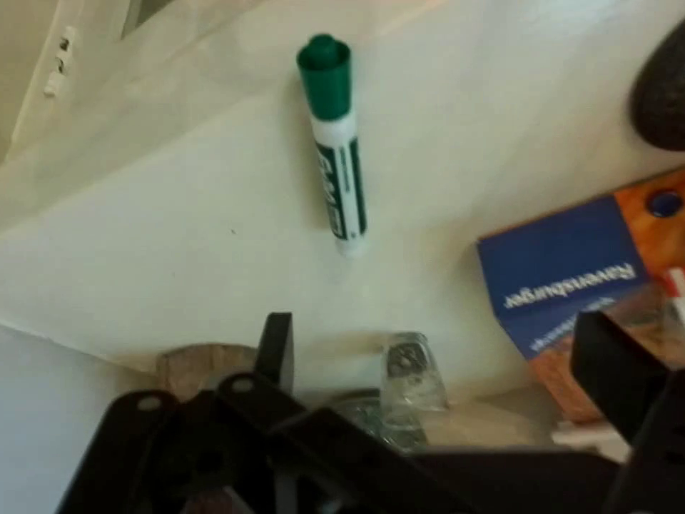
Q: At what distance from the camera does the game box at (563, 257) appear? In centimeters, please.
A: Estimated at 25.9 centimeters.
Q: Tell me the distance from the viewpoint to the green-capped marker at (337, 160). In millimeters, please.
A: Somewhere near 200 millimeters.
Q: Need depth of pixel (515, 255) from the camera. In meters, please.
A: 0.272 meters or so.
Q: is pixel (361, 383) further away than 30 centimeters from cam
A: yes
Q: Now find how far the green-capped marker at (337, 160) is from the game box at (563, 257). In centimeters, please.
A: About 13.1 centimeters.
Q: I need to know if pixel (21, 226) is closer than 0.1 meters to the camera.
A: no
